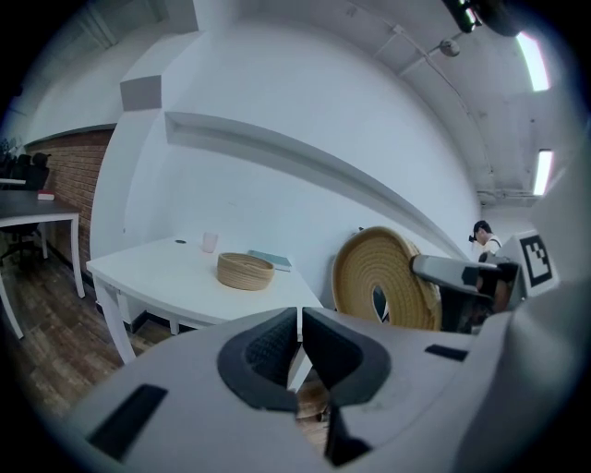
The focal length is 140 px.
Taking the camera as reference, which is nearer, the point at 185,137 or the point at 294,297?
the point at 294,297

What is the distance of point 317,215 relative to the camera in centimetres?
95.1

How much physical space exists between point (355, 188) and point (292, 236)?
61.9cm

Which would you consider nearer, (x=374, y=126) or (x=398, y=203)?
(x=374, y=126)

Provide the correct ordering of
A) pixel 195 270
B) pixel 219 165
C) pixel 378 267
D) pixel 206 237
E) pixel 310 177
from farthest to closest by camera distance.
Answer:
pixel 310 177, pixel 219 165, pixel 206 237, pixel 195 270, pixel 378 267

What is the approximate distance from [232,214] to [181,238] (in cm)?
36.1

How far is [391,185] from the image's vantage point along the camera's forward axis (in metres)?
0.907

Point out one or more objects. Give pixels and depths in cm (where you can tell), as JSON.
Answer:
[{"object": "box", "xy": [245, 271], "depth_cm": 43.6}, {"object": "lid", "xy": [384, 290]}]

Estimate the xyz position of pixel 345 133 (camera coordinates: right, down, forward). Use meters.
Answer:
(0.316, -0.669, 0.762)

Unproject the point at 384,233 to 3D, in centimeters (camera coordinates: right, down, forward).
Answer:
(12.9, -0.4, 18.6)

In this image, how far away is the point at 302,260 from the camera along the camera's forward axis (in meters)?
0.961

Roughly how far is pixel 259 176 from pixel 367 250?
31.88 inches

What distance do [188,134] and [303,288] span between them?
117.3 cm

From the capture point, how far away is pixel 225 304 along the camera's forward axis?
1.094ft

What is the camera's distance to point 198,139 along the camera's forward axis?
681mm

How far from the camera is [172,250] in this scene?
20.36 inches

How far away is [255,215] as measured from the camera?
84.5 centimetres

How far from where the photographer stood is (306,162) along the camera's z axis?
2.903ft
